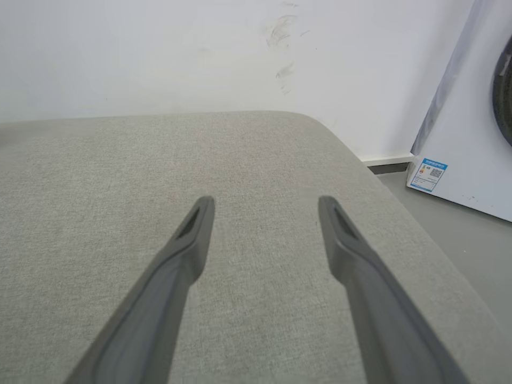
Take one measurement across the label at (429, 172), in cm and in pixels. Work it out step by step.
Actual size ≈ 10.2 cm
Edge pixels: (421, 189), (436, 161)
Size in pixels = sqrt((436 - 421)^2 + (189 - 161)^2) = 32 px
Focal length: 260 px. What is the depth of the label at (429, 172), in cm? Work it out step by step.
Distance from the camera = focal length * actual size / size in pixels = 260 * 10.2 / 32 = 82.9 cm
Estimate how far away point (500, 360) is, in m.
0.180
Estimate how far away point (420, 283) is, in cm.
22.4
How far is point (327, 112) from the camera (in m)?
0.781
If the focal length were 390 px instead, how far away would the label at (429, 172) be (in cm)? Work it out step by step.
Distance from the camera = focal length * actual size / size in pixels = 390 * 10.2 / 32 = 124.3 cm
